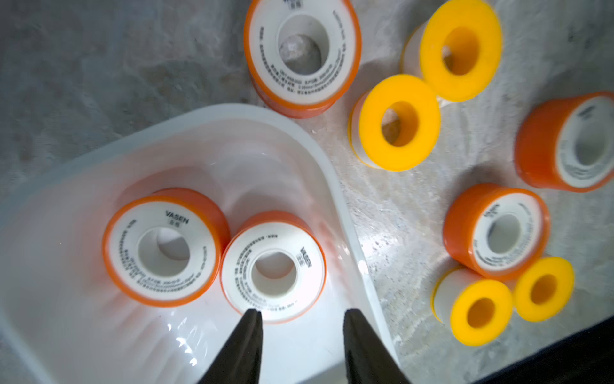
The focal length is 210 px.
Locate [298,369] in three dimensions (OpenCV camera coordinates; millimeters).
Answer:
(-5, 148, 194)

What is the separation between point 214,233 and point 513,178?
247mm

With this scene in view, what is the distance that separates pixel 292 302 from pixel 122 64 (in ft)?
0.622

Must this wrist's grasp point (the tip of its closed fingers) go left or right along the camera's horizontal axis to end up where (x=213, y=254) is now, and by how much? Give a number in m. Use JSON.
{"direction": "left", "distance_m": 0.060}

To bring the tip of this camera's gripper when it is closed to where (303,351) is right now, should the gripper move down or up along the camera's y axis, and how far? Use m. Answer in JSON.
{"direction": "down", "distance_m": 0.080}

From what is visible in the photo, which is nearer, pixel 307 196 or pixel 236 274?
pixel 236 274

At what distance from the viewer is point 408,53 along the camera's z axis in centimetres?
15.0

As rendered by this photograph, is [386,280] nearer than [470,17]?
No

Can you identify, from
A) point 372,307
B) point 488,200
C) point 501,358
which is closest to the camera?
point 372,307

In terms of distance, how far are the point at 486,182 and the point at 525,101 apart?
0.221 feet

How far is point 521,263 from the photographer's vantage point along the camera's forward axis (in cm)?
17.4

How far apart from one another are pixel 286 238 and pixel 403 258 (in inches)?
4.37

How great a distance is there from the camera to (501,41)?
0.143 m

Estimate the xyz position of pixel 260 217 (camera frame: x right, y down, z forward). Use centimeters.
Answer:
(-3.1, 1.5, 15.4)

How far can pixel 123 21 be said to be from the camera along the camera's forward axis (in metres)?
0.141

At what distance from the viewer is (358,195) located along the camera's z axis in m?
0.175

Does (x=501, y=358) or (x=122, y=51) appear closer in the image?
(x=122, y=51)

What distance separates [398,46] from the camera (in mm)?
160

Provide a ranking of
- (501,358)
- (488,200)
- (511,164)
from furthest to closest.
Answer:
(501,358)
(511,164)
(488,200)

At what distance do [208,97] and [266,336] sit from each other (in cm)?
18.5

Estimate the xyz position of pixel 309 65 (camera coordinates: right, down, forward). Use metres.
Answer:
(0.004, -0.089, 0.157)

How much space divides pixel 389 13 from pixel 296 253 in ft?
0.572

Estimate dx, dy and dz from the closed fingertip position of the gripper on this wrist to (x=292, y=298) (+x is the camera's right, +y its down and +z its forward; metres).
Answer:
(-0.008, 0.018, 0.056)

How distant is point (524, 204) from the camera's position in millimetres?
164

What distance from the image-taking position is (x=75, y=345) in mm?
121

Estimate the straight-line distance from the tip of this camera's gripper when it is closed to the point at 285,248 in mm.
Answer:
55

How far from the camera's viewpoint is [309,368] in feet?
0.639
